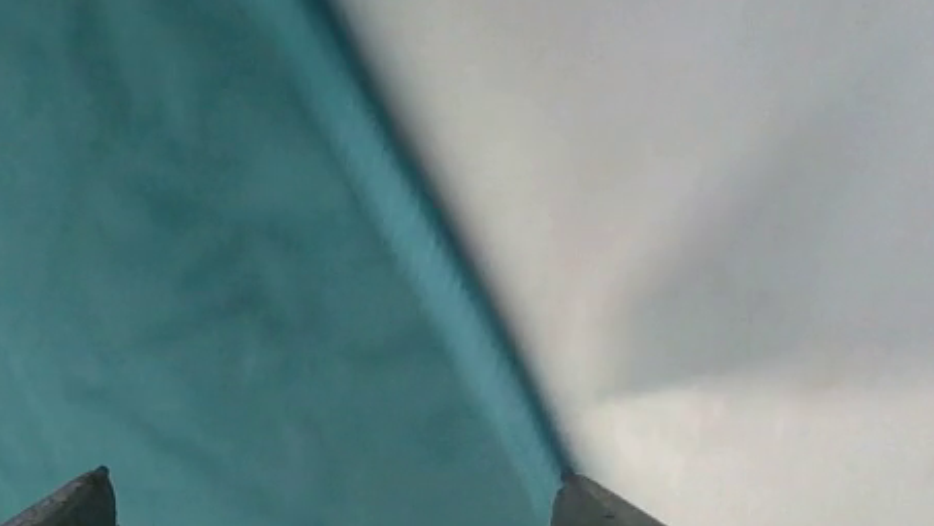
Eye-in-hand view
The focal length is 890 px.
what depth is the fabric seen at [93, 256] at 199 mm
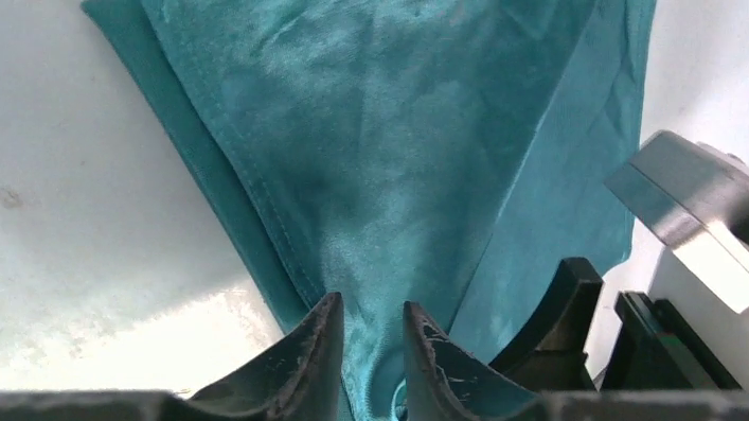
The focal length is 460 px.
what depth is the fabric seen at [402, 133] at 164 mm
